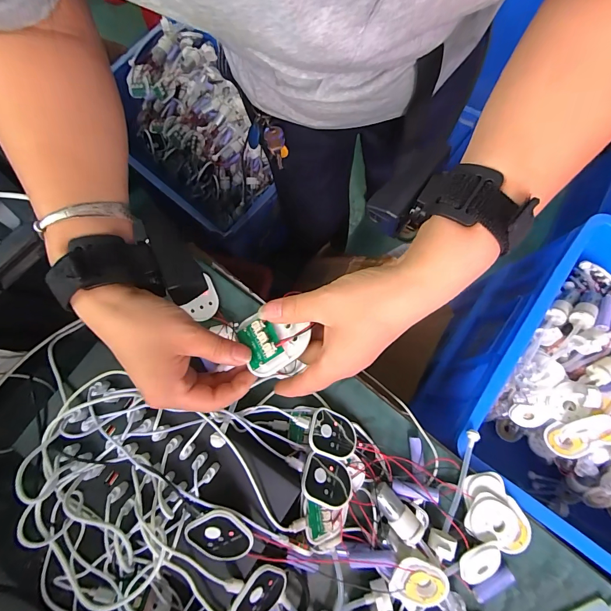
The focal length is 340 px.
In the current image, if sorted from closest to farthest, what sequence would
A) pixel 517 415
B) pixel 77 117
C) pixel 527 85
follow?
pixel 527 85, pixel 77 117, pixel 517 415

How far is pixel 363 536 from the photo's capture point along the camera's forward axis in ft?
1.253

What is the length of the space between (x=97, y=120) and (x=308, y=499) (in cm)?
38.6

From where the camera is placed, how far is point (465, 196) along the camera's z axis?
0.200 metres

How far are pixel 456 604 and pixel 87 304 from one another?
464mm

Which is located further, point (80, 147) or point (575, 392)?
point (575, 392)

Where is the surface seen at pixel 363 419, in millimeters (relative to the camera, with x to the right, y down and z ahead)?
(72, 142, 425)

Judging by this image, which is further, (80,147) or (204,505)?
(204,505)

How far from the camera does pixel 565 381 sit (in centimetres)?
47.2

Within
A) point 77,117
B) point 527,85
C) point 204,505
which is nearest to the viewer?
point 527,85

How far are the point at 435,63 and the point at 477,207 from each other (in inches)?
8.95

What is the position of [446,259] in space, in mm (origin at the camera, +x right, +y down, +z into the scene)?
(83, -27, 199)

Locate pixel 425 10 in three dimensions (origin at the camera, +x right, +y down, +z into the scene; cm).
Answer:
(6.4, -15.6, 17.6)

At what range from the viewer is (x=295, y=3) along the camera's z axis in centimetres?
17.2

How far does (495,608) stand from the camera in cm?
38.7

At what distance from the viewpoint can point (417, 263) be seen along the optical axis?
0.203m

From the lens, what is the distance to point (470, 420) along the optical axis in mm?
440

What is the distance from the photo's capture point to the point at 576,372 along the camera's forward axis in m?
0.474

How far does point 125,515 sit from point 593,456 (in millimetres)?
616

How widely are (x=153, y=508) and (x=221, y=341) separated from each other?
166mm

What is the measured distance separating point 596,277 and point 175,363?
2.037ft

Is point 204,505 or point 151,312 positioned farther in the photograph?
point 204,505

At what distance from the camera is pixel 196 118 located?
2.810 ft
